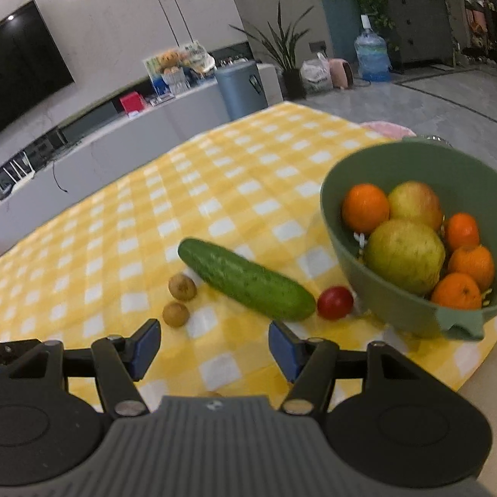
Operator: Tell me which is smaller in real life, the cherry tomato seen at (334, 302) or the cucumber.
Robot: The cherry tomato.
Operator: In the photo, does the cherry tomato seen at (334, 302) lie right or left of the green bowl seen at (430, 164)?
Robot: Left.
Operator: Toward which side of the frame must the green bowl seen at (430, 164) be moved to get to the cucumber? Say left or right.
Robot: Left.
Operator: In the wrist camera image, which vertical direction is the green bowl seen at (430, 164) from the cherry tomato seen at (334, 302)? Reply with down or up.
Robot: Up.
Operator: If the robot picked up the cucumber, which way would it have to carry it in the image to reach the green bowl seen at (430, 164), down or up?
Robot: Up.
